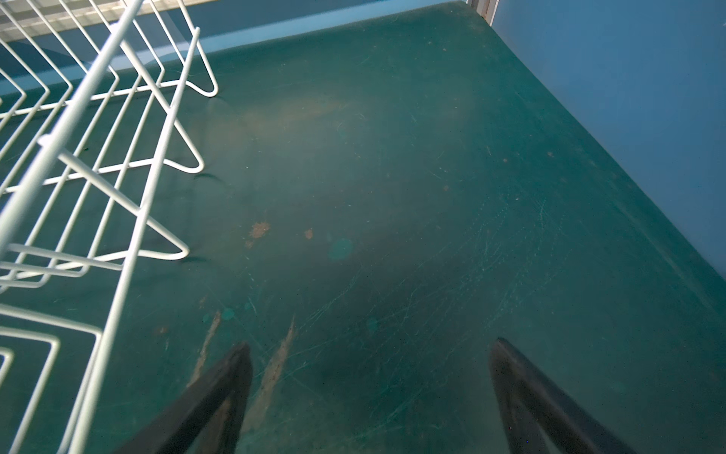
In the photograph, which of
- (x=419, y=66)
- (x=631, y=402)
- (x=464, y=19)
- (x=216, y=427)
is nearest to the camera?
(x=216, y=427)

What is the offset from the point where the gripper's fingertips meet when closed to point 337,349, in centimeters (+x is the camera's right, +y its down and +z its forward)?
(-1.7, 3.0, 6.5)

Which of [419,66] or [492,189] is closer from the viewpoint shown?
[492,189]

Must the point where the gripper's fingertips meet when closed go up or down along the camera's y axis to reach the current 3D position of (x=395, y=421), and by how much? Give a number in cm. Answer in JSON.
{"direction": "down", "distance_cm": 5.8}

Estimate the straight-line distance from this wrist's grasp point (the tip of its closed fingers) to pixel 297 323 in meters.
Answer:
0.088

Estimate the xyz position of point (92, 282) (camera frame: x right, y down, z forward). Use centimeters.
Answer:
(-20.1, 4.9, 18.8)

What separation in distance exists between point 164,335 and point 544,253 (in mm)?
266

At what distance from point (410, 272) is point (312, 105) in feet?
0.639

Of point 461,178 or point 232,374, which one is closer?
point 232,374

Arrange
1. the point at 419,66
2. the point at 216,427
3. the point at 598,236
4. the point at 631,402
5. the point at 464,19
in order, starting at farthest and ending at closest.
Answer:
the point at 464,19 → the point at 419,66 → the point at 598,236 → the point at 631,402 → the point at 216,427

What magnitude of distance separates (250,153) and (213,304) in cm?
13.1

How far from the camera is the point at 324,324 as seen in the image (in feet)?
0.549

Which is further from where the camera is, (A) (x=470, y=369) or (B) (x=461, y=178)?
(B) (x=461, y=178)

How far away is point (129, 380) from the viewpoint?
0.157 metres

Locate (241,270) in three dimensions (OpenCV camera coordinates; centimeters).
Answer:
(-9.0, 4.0, 18.8)

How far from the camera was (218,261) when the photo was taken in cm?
19.2

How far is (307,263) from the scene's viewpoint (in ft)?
0.617

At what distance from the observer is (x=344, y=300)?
174 mm

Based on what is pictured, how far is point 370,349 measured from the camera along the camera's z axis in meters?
0.159

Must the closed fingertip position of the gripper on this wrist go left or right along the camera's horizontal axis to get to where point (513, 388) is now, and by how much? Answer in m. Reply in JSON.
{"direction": "right", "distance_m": 0.048}

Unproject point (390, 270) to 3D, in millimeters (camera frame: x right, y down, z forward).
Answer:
(20, 39, 182)

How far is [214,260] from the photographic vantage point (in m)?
0.193

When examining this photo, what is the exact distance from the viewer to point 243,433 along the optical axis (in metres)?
0.143

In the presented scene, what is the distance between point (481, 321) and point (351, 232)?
0.345ft

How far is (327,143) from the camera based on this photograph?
9.64 inches

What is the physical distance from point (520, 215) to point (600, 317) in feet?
0.248

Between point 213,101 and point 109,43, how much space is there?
16.4cm
